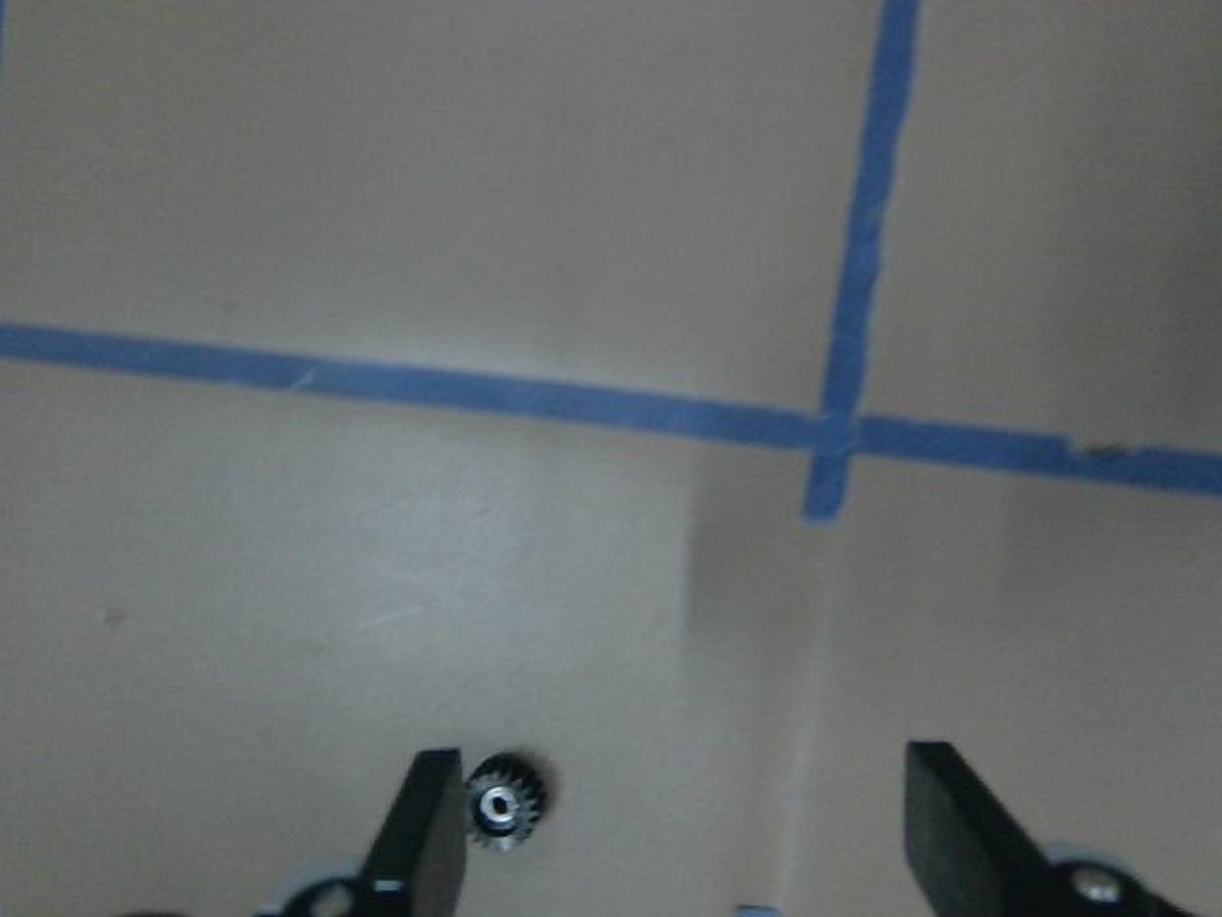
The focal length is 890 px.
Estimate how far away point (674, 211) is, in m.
0.22
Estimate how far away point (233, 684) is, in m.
0.25
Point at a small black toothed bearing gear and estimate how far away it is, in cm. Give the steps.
Pixel: (506, 793)
Opposite edges: (504, 753), (508, 849)
Span in the image = sqrt((508 - 504)^2 + (849 - 753)^2) = 96 px
True span ≈ 2.4 cm
Depth = focal length * true span / span in the image = 890 * 2.4 / 96 = 22.2 cm
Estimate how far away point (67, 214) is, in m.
0.24
